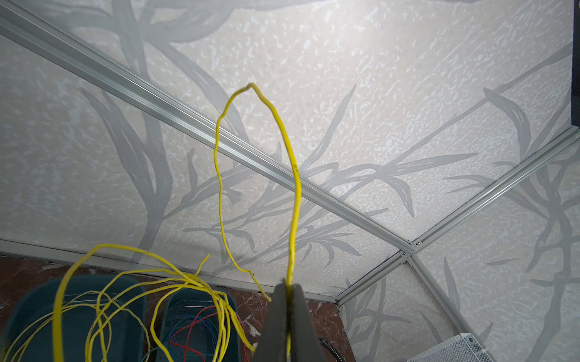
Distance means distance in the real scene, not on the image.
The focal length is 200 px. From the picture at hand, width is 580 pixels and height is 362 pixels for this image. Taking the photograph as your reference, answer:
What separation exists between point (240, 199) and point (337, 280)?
596 millimetres

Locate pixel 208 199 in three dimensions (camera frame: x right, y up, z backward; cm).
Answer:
(-17.9, -4.1, -45.1)

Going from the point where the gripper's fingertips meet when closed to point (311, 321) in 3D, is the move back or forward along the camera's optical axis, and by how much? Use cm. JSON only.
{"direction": "back", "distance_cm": 2.4}

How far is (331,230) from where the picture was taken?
24.86 inches

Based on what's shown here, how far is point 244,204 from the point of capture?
486 mm

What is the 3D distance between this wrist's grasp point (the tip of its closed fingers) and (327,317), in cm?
83.8

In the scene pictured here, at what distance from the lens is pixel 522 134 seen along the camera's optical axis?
1.840ft

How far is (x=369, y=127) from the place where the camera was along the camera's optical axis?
0.437 m

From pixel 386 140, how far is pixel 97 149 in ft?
1.831

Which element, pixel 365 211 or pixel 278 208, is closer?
pixel 278 208

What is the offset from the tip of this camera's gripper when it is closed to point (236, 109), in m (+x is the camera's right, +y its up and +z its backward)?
(-0.090, 0.164, -0.257)

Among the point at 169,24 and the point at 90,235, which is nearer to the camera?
the point at 169,24

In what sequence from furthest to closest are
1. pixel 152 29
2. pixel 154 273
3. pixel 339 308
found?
pixel 339 308, pixel 154 273, pixel 152 29

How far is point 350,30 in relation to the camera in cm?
31.9

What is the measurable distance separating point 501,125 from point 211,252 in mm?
820

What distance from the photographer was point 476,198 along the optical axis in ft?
2.266

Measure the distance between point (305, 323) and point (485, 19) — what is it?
0.538 meters

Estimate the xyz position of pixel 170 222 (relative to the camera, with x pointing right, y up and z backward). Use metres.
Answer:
(-0.269, -0.090, -0.461)

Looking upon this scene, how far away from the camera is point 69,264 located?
417 mm

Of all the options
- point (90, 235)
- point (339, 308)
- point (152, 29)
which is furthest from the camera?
point (339, 308)

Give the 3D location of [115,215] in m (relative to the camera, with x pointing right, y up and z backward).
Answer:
(-0.354, -0.067, -0.415)

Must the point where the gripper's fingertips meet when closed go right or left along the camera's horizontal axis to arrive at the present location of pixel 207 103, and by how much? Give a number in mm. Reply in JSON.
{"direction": "left", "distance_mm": 132}

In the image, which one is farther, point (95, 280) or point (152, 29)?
point (95, 280)

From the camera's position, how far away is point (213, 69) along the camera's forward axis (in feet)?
1.010

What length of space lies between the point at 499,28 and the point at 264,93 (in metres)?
0.440

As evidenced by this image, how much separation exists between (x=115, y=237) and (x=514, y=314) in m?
1.033

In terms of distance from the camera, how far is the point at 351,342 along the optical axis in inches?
33.12
